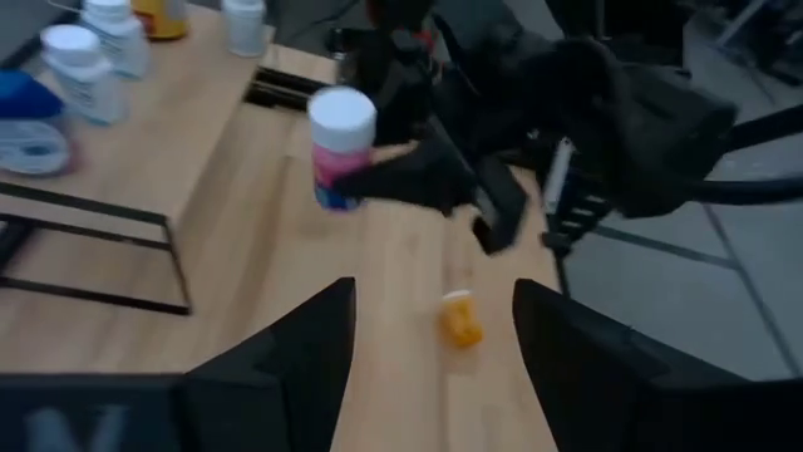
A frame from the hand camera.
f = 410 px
(1) If you cut the photo in half but wanted to keep the white bottle at (73, 57), which half would you throw away, right or left?
Solution: Right
(2) If the round cap at (341, 111) and the white-capped bottle at (109, 19) swapped places, which way would the round cap at (341, 111) have to move across the image, left or right?
Solution: Left
(3) Tap the blue bottle at (38, 145) on its side farthest from the round cap at (341, 111). Does it scoot left or right as the camera sees it?
Solution: Right
(4) Advising a photographer using on-camera flash on two matching objects: which risks being overexposed, the round cap at (341, 111) or the white bottle at (73, 57)?
Solution: The round cap
